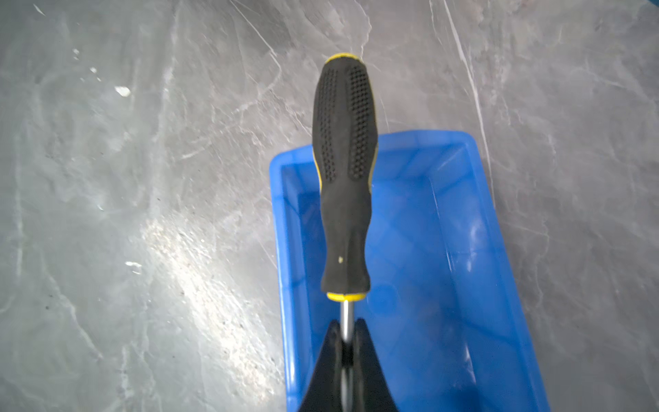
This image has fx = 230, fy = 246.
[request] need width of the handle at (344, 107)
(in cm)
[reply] 2.0cm
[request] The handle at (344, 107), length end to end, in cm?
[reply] 8.3cm
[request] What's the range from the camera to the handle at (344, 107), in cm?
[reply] 8.3cm
